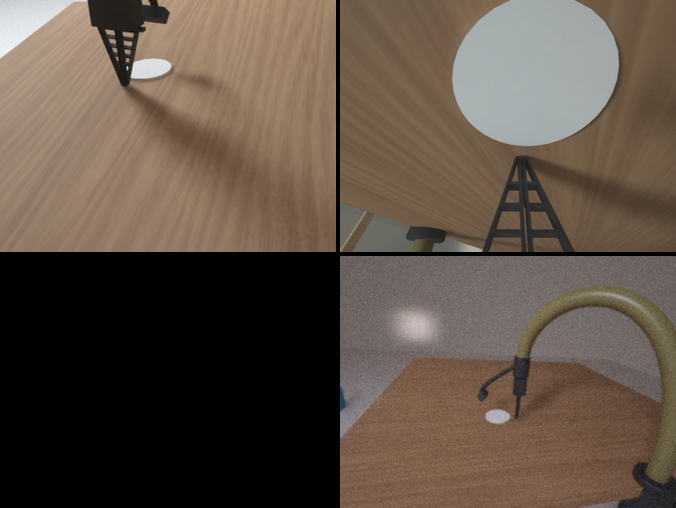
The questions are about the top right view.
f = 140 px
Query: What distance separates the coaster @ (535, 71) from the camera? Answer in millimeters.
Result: 70 mm
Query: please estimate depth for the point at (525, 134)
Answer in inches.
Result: 4.0 in
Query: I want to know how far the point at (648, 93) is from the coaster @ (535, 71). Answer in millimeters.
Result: 66 mm
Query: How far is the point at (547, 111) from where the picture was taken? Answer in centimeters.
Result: 8.6 cm
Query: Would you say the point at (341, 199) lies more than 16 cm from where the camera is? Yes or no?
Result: yes
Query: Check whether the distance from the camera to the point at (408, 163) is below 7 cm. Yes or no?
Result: no
